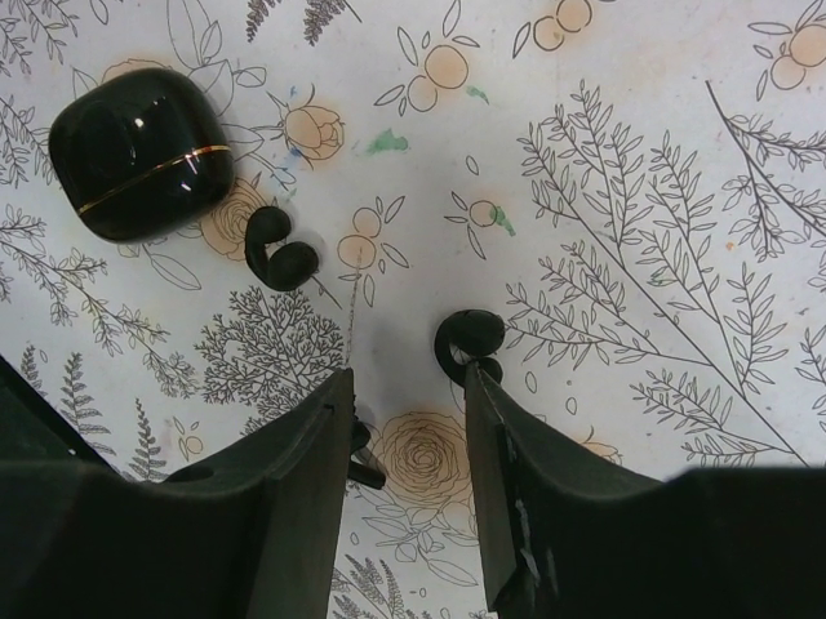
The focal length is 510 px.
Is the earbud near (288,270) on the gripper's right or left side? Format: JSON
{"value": "left"}

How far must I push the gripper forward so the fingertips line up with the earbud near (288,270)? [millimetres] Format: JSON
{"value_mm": 29}

